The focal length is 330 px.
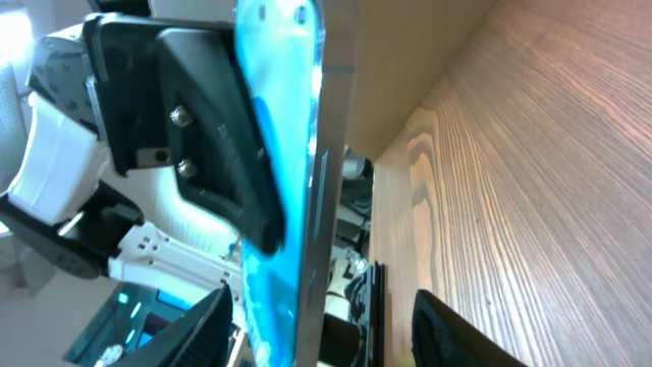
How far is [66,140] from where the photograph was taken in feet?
0.881

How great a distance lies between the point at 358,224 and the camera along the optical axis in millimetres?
2081

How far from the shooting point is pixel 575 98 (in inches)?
13.19

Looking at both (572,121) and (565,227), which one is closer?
(565,227)

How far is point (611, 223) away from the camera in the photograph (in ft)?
0.801

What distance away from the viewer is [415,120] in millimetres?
762

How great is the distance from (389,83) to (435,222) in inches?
16.17

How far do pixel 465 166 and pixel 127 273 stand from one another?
1.486 ft

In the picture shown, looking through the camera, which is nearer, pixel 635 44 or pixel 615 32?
pixel 635 44

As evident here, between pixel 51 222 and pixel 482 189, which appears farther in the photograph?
pixel 482 189

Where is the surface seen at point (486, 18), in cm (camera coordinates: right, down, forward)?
(32.3, -32.3, 64.7)

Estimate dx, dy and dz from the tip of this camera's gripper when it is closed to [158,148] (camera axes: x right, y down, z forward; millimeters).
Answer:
(-71, -50, 48)

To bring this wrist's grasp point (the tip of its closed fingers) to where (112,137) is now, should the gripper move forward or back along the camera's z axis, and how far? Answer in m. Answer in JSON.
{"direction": "forward", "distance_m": 0.042}

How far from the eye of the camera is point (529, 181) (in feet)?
1.118

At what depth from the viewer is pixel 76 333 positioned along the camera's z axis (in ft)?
11.944

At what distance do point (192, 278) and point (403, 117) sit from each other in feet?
2.026

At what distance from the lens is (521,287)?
0.291 meters

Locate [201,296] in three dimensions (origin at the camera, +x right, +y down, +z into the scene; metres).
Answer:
(-0.142, 0.133, 0.384)

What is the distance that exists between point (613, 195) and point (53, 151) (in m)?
0.457

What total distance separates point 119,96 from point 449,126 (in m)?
0.542

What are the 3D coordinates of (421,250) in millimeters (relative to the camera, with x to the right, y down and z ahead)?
(141, 97, 473)

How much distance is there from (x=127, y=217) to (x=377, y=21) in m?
0.597

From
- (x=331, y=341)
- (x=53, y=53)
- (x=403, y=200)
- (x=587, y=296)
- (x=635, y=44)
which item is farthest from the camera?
(x=403, y=200)

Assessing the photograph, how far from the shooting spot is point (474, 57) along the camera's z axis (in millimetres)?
617

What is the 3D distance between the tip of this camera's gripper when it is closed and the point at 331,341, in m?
0.384

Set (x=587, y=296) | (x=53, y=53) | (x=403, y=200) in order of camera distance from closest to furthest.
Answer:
(x=53, y=53) < (x=587, y=296) < (x=403, y=200)

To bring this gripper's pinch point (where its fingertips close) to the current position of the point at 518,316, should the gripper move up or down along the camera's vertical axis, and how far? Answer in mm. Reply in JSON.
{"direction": "down", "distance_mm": 80}
